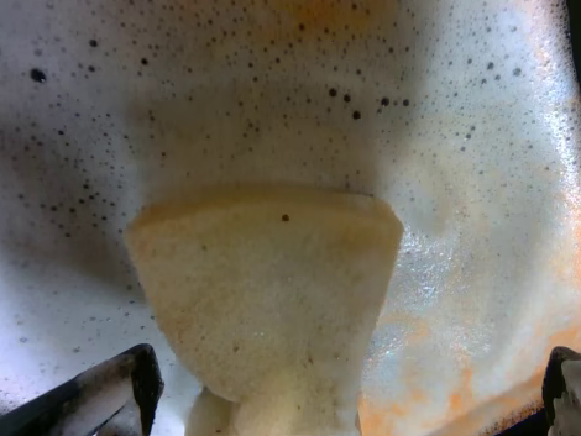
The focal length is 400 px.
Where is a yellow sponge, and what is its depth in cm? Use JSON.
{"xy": [267, 297], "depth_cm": 8.4}
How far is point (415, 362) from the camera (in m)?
0.14
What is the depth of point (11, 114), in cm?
7.7
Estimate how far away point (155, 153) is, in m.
0.09
